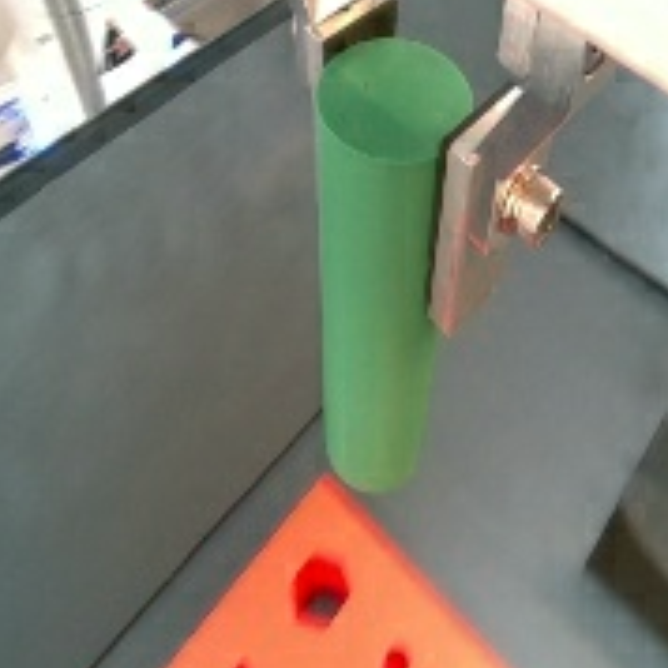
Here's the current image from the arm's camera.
[INFO] deeper of the spot at (54,298) and the spot at (20,133): the spot at (20,133)
[INFO] the spot at (16,144) distance from lens: 59 cm
[INFO] the spot at (242,287) observed depth: 44 cm
[INFO] the spot at (459,538) distance from lens: 42 cm
[INFO] the spot at (69,20) z-depth: 48 cm
[INFO] measured depth of the spot at (519,399): 48 cm
